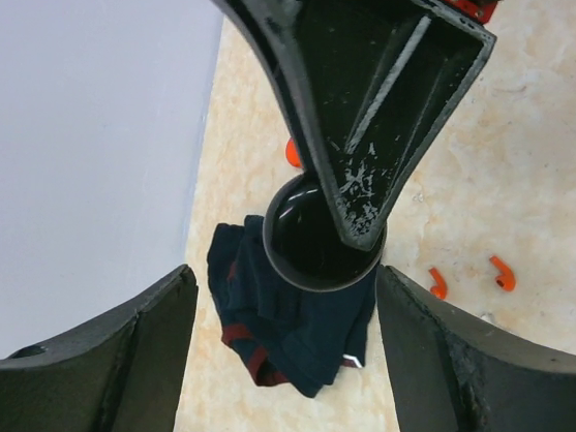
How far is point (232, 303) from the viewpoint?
47.3 cm

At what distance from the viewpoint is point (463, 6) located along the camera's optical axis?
122 millimetres

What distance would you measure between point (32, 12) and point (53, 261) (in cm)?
35.0

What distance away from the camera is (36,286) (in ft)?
1.862

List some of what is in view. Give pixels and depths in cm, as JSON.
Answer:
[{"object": "navy cloth", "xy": [279, 328], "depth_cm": 45.0}]

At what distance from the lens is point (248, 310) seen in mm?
469

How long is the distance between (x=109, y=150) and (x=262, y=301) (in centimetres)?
38.2

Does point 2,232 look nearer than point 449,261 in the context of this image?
No

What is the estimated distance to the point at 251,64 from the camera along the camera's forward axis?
0.659 metres

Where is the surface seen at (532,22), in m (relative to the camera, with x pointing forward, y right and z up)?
(0.354, 0.213, 0.169)

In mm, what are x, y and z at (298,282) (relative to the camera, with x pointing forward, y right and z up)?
(156, 4, -26)

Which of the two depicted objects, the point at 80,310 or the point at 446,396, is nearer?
the point at 446,396

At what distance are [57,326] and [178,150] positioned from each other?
34.0 cm

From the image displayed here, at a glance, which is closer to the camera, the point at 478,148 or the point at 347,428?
the point at 478,148

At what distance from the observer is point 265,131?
0.601 meters

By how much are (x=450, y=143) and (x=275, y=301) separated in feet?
0.767

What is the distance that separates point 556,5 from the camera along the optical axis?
0.342 metres

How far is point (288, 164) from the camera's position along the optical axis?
0.552m
